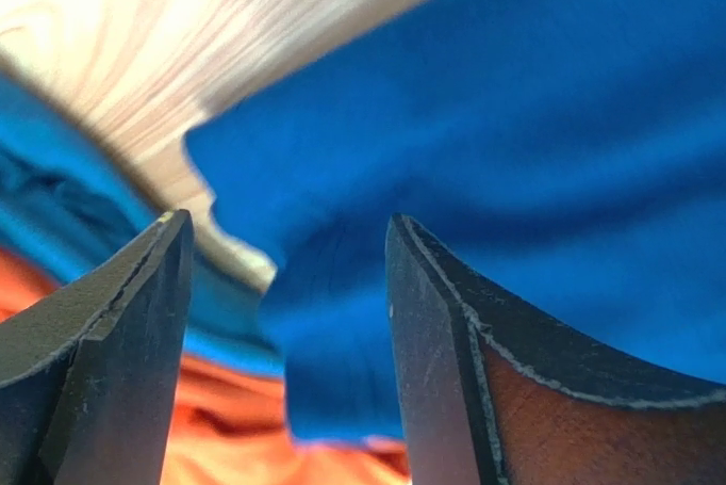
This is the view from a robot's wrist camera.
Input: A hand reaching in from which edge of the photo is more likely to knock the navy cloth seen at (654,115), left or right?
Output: Right.
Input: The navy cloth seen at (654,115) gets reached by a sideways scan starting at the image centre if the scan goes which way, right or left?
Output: Right.
